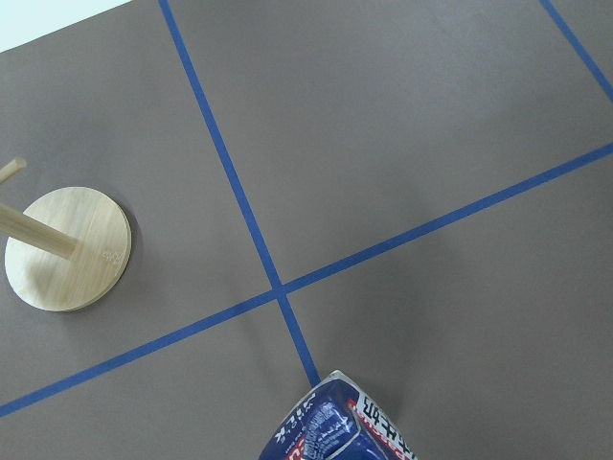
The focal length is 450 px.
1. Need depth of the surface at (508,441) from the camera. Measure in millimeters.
379
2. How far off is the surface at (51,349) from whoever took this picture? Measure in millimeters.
427
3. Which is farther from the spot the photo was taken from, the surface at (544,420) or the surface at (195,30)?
surface at (195,30)
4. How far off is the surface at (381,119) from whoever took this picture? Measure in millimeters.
471
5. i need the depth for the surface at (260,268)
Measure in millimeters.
436
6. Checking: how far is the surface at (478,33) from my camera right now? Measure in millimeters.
492
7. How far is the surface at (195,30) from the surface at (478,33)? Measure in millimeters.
321
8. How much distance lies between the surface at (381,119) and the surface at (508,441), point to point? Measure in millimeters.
325
